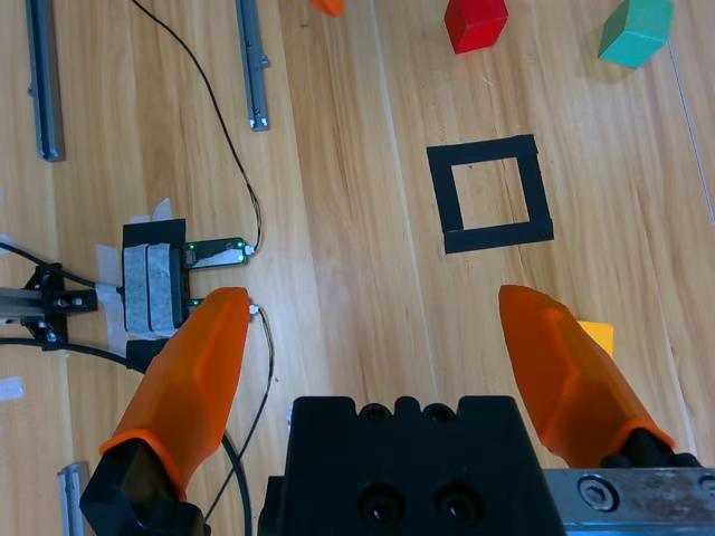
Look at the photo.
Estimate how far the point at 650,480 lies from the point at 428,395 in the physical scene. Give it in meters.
0.315 meters
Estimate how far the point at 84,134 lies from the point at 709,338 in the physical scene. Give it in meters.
0.603 meters
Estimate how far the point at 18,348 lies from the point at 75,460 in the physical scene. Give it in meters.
0.109 meters
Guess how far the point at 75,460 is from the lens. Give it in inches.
14.5 inches
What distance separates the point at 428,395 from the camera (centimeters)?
38.3 centimeters
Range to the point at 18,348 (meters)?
0.377 meters
